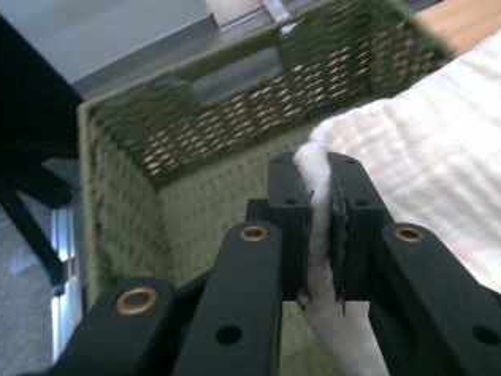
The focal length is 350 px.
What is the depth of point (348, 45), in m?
0.317
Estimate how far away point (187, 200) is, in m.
0.346
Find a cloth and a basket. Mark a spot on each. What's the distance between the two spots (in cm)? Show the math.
Cloth: at (460, 151), depth ≈ 13.3 cm
Basket: at (213, 111), depth ≈ 32.6 cm
Offset in the image plane ≈ 15.0 cm
Depth offset = 32.6 − 13.3 = 19.3 cm
Total distance = √(offset in the image plane² + depth offset²) = √(15.0² + 19.3²) = 24.4 cm
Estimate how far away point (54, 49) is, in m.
1.374
